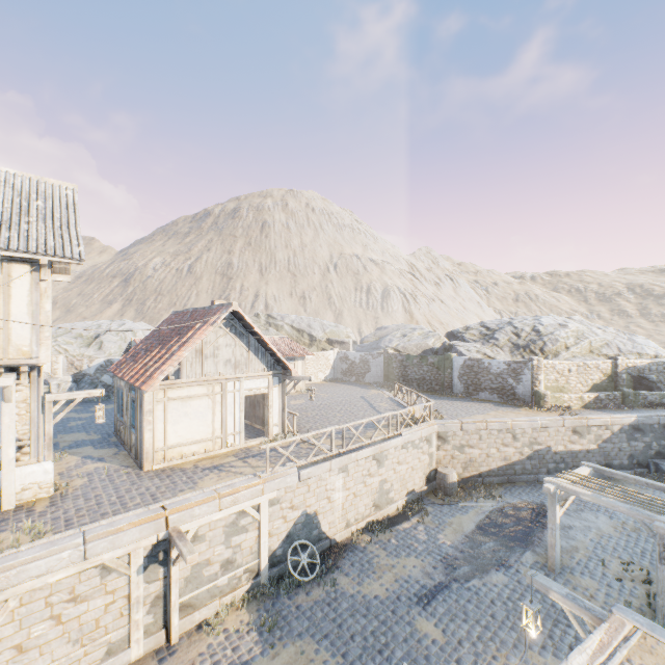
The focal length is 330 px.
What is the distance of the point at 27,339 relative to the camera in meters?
9.37

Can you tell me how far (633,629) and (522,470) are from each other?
14107 millimetres

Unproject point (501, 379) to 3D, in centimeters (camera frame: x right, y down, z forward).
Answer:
(1189, 333, 2341)

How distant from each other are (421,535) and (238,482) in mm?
7933

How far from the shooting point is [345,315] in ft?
193

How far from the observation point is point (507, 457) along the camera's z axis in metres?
18.2

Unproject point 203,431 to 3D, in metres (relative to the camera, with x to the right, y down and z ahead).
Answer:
(-5.09, 3.90, 13.07)

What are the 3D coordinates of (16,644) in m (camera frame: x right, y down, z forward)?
(-6.62, 6.53, 6.95)

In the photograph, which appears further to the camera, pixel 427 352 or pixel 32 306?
pixel 427 352

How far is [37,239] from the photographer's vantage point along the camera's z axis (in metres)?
9.49

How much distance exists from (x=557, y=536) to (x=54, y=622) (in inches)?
565

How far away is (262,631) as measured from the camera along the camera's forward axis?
358 inches

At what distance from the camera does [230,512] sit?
391 inches

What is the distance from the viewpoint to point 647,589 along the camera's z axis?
34.7ft

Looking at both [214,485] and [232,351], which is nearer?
[214,485]

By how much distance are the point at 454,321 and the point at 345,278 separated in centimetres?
2336

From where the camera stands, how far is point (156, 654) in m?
8.45

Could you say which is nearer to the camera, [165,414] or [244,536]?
[244,536]

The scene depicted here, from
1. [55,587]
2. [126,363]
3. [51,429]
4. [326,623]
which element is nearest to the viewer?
[55,587]

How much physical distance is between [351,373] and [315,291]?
34.2 m

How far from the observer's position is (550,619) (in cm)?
947

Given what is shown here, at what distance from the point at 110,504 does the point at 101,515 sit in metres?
0.60

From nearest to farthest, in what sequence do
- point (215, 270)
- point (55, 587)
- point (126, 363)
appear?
point (55, 587)
point (126, 363)
point (215, 270)
